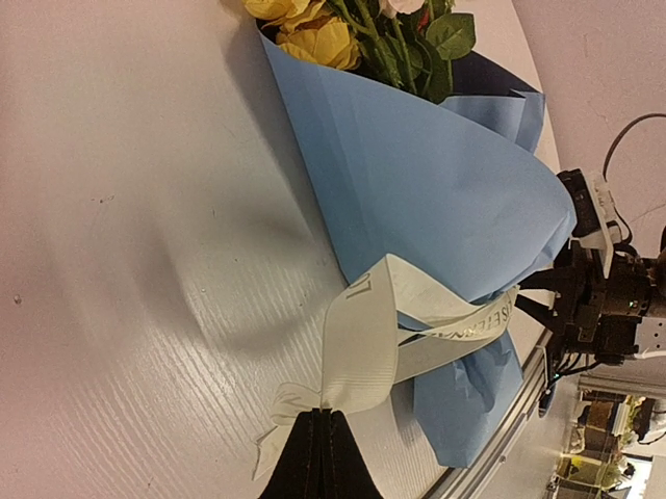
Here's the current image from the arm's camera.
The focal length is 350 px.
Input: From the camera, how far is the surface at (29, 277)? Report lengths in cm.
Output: The camera is 12.1 cm from the surface at (29, 277).
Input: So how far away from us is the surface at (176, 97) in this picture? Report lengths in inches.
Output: It's 6.5 in away.
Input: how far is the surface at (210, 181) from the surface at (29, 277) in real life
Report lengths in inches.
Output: 4.1 in or so.
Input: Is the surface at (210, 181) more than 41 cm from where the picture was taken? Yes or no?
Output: No
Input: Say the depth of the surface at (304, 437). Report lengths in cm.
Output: The depth is 7.5 cm.
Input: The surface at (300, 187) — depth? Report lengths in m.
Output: It's roughly 0.213 m from the lens.
